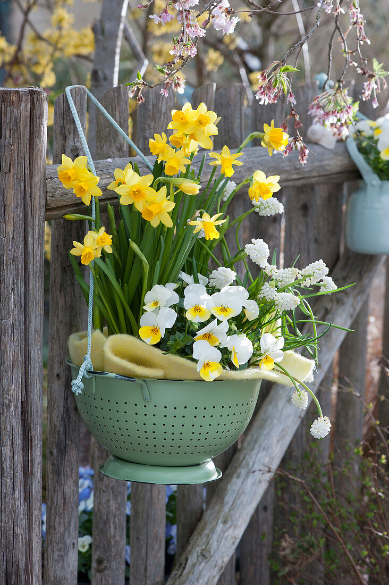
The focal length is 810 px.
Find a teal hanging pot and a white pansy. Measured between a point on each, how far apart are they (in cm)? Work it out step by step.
Teal hanging pot: pixel (164, 425), depth ≈ 104.6 cm
White pansy: pixel (196, 303), depth ≈ 100.0 cm
Gap across the image ≈ 16.3 cm
Depth gap = 104.6 − 100.0 = 4.6 cm
Straight-line distance = √(gap across the image² + depth gap²) = √(16.3² + 4.6²) = 16.9 cm
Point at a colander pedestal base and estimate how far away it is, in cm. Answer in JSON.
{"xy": [160, 473], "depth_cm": 107.5}
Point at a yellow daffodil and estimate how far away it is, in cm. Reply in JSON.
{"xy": [202, 125], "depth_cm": 101.2}
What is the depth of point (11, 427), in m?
1.055
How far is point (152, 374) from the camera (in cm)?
102.8
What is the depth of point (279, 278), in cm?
106.4
